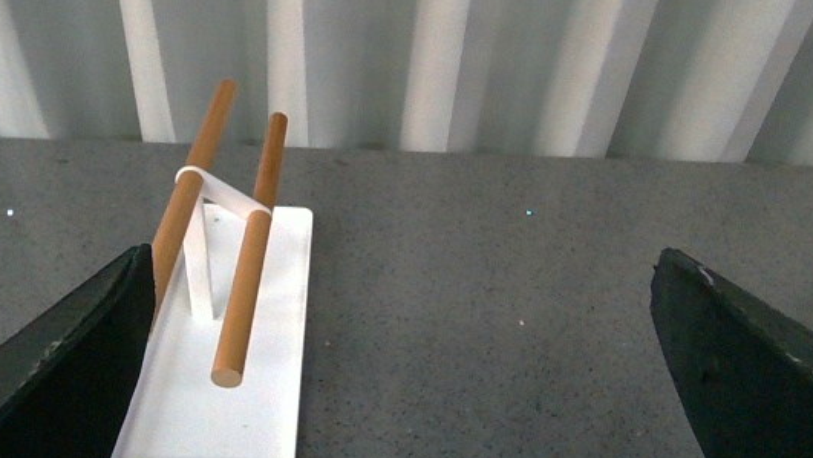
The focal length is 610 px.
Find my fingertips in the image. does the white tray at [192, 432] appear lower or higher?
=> lower
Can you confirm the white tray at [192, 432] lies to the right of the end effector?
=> no
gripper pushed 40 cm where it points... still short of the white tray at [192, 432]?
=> no
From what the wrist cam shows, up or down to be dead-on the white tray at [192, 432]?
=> down
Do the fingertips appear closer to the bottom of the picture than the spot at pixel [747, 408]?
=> no
